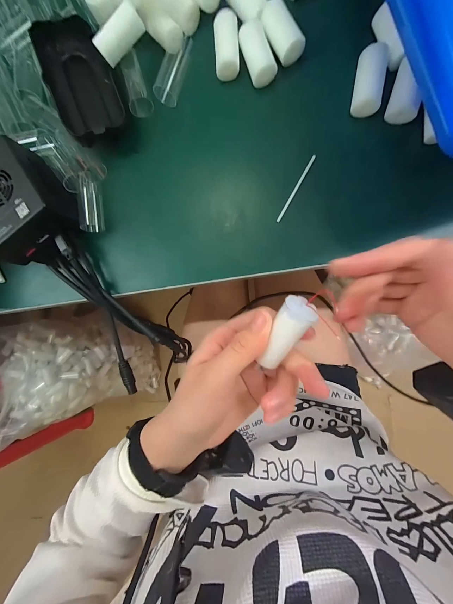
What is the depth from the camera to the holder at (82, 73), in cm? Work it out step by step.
Edge pixels: (37, 21), (92, 145)
Real size across the view: about 12.0 cm
Size in pixels = sqrt((92 - 37)^2 + (145 - 21)^2) = 136 px
Focal length: about 240 px
Depth = focal length * real size / size in pixels = 240 * 12.0 / 136 = 21.2 cm
